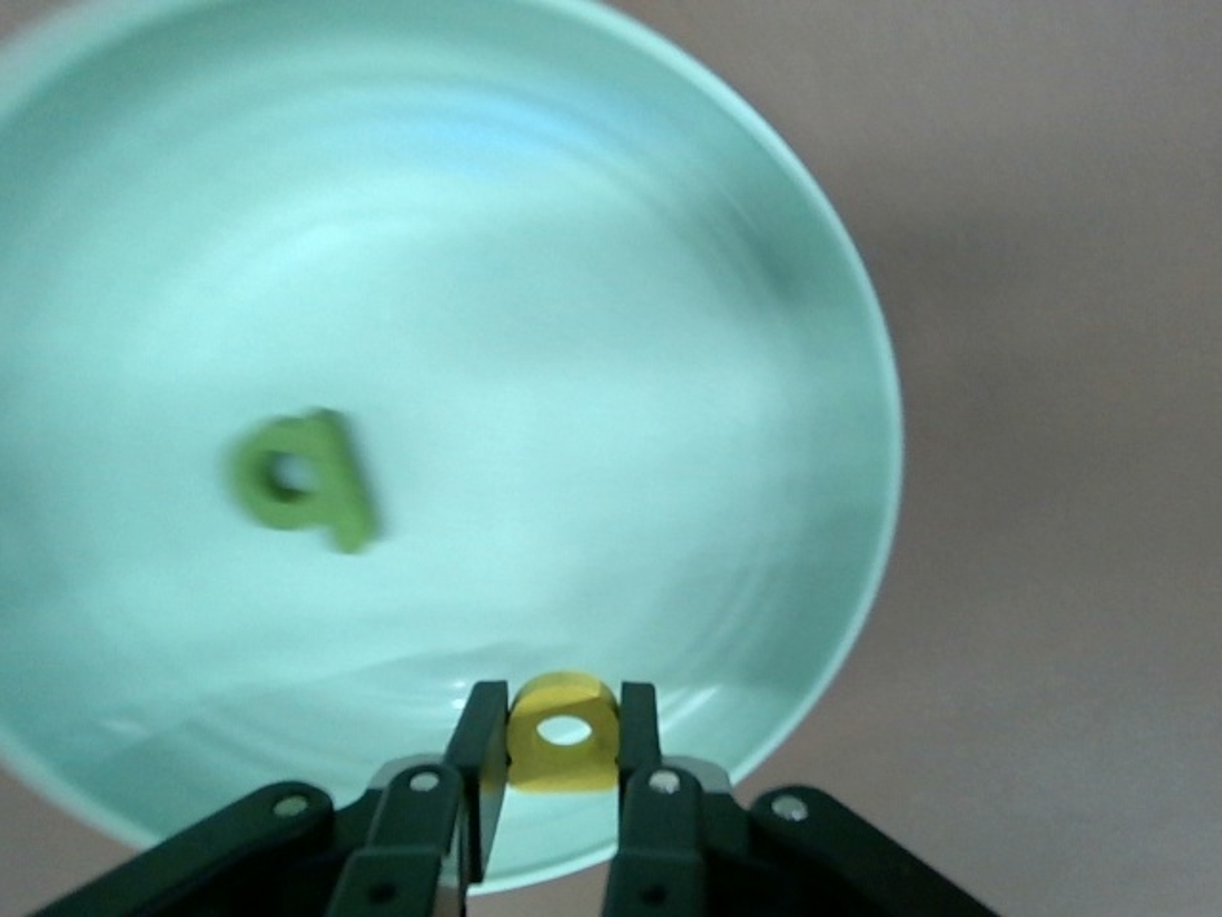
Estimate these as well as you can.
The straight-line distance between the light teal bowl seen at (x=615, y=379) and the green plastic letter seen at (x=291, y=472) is 0.073 metres.
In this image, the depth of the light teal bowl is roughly 0.164 metres.
